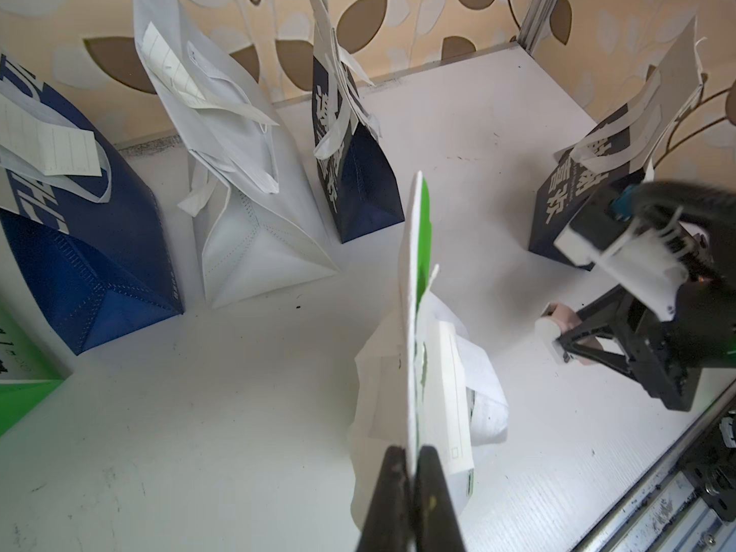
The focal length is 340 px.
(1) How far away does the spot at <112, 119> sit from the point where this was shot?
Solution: 54.0 centimeters.
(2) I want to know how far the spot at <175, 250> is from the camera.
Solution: 47.2 centimeters.
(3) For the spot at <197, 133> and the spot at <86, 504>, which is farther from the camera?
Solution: The spot at <86, 504>.
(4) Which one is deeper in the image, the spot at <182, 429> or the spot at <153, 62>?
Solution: The spot at <182, 429>.
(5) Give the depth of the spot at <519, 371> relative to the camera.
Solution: 40.7 centimeters.
